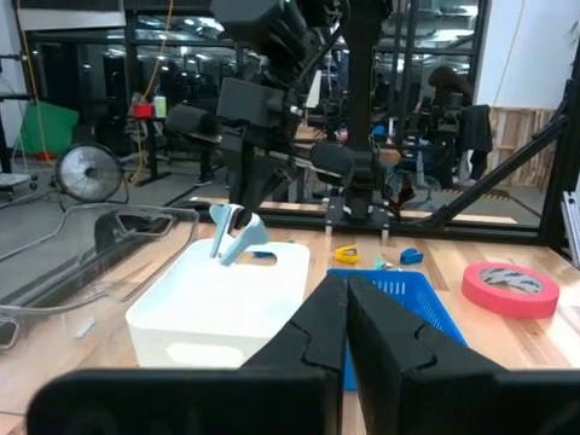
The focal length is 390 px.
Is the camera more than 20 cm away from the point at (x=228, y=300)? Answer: Yes.
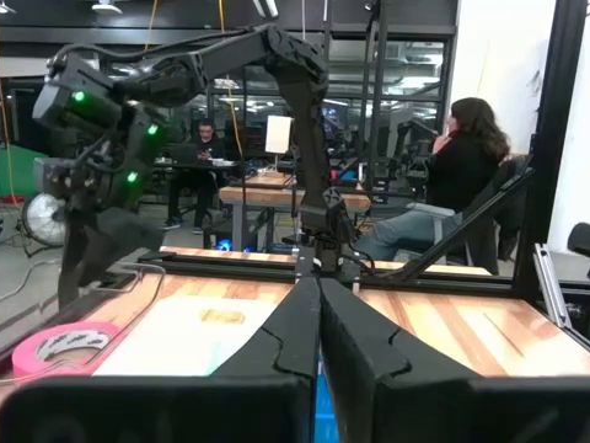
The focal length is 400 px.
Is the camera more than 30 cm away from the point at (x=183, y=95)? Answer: Yes.
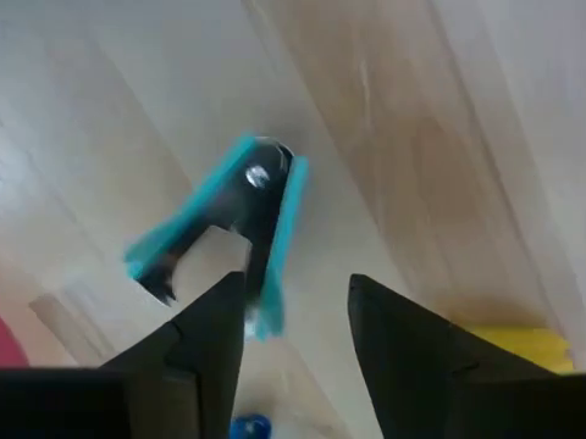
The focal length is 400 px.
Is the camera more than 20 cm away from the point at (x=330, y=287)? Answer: No.
